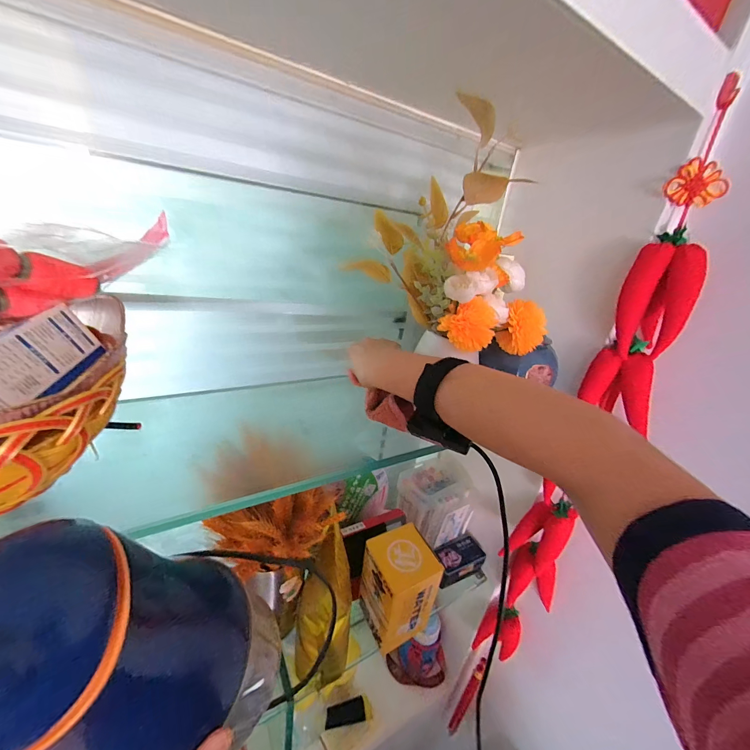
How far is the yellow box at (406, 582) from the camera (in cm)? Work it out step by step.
Endpoints: (399, 527), (399, 646)
True span ≈ 20.4 cm
Span in pixels = 646 − 527 = 119 px
Focal length ≈ 320 px
Depth = focal length × true span ÷ span in pixels = 320 × 20.4 ÷ 119 = 54.9 cm
